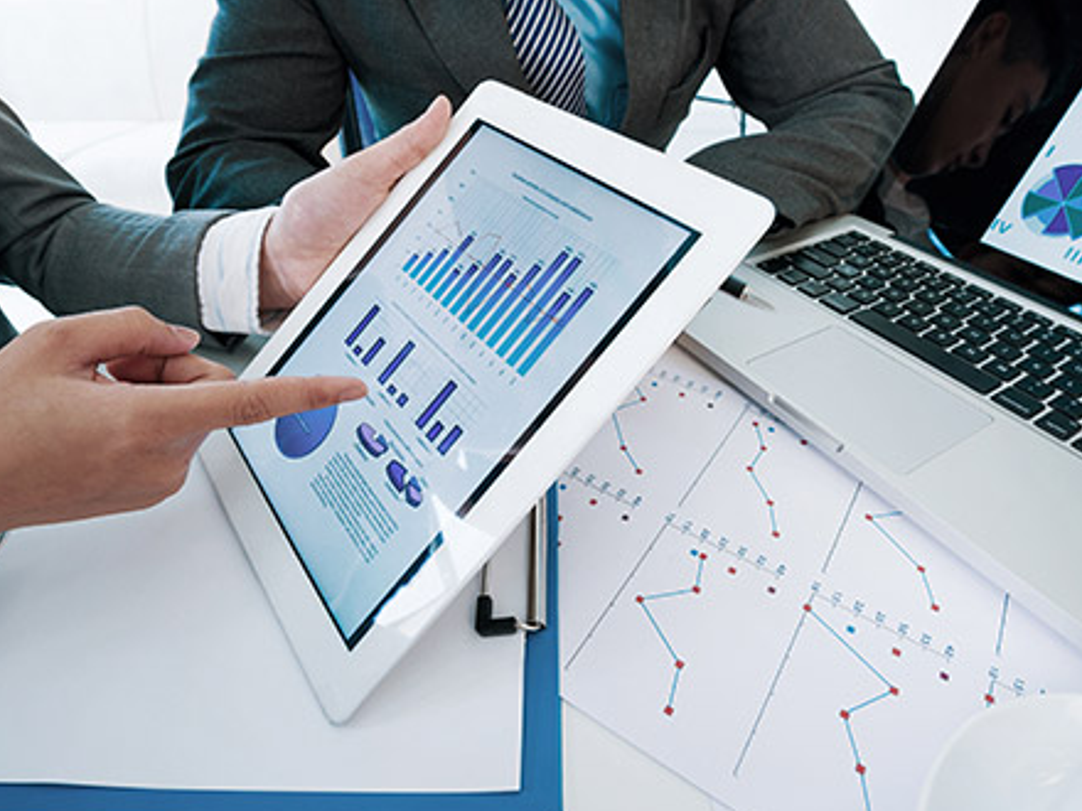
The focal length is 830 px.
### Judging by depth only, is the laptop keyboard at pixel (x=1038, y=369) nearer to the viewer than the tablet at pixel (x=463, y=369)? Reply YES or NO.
NO.

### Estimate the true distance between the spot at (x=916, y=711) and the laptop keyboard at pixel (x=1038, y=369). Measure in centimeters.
19.9

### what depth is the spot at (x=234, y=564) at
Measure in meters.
0.333

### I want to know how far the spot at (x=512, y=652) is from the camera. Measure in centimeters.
30.3

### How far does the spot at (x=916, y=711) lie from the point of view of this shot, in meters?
0.283

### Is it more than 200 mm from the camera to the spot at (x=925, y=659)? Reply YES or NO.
YES.

